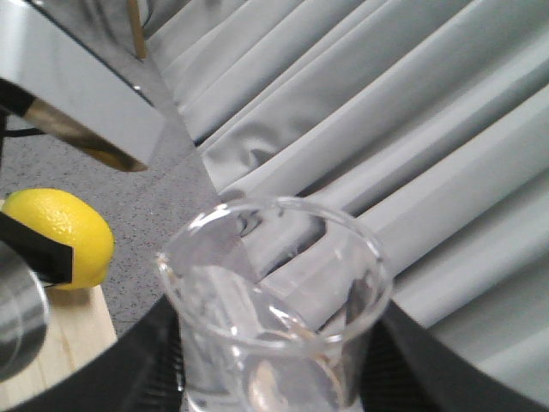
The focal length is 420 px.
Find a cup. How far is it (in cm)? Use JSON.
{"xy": [277, 282], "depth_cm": 12.6}
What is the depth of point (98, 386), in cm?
6.8
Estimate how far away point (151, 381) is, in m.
0.075
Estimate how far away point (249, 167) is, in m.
0.763
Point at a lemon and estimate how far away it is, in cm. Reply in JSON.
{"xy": [54, 212], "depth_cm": 30.1}
